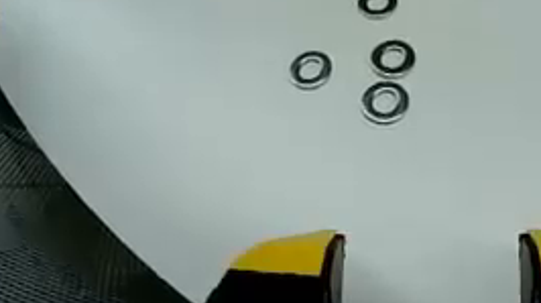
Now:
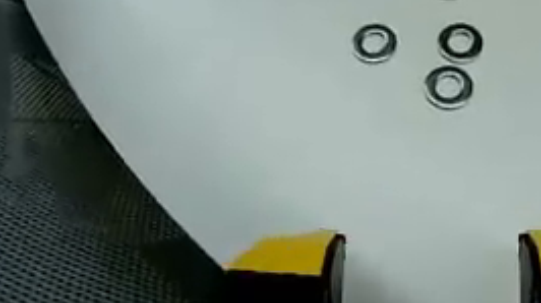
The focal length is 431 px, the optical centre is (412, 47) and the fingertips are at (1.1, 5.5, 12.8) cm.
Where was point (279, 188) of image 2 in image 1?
[230, 215]
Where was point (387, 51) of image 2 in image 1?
[323, 76]
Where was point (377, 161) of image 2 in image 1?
[321, 182]
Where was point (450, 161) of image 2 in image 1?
[392, 174]
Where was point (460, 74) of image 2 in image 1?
[396, 88]
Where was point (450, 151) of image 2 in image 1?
[389, 165]
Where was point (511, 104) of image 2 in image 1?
[448, 112]
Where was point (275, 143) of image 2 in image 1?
[224, 175]
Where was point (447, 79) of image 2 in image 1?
[383, 94]
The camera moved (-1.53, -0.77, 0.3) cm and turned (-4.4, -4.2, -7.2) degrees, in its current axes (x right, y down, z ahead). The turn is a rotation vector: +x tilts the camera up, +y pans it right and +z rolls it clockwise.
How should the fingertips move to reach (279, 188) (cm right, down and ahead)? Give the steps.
Match in image 1: (230, 215)
Lens distortion: too large to triangulate
Estimated depth: about 15.4 cm
Right of the camera: about -5.1 cm
Down from the camera: about 5.4 cm
From the fingertips = (right, down, depth) - fingertips = (-5.1, 5.4, 15.4) - (1.1, 5.5, 12.8) = (-6.2, -0.1, 2.6) cm
Between the fingers? no
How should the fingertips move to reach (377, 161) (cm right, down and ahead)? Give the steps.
Match in image 1: (321, 182)
Lens distortion: too large to triangulate
Estimated depth: about 15.9 cm
Right of the camera = (x - centre x) * depth / focal length = (377 - 412) * 15.9 / 431 = -1.3 cm
Down from the camera = (y - centre y) * depth / focal length = (161 - 47) * 15.9 / 431 = 4.2 cm
From the fingertips = (right, down, depth) - fingertips = (-1.3, 4.2, 15.9) - (1.1, 5.5, 12.8) = (-2.4, -1.3, 3.1) cm
Between the fingers? no
